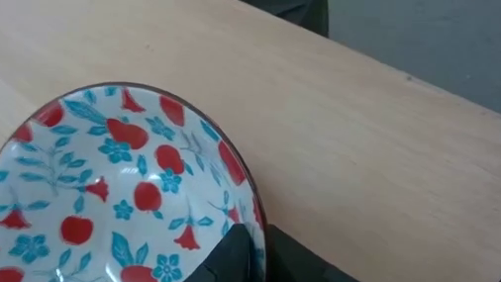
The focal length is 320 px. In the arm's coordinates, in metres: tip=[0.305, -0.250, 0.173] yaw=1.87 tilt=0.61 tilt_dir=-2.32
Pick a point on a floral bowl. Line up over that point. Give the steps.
Floral bowl: at (103, 228)
Going straight down, the gripper lands at: (272, 233)
Gap right in the picture: about -0.068 m
Gap up in the picture: about 0.002 m
Picture right, in the arm's axes = (cos(yaw), sin(yaw)) = (cos(1.87), sin(1.87)) = (-0.295, 0.956)
Picture up, in the arm's axes = (-sin(yaw), cos(yaw)) = (-0.956, -0.295)
Move = gap right * picture right + gap up * picture up = -0.068 * (-0.295, 0.956) + 0.002 * (-0.956, -0.295) = (0.018, -0.066) m
New position = tip + move = (0.305, -0.250) + (0.018, -0.066) = (0.323, -0.316) m
Distance to move = sqrt(0.018^2 + (-0.066)^2) = 0.068 m
Lined up before the move (within 0.02 m)? 0.068 >= 0.02, so no
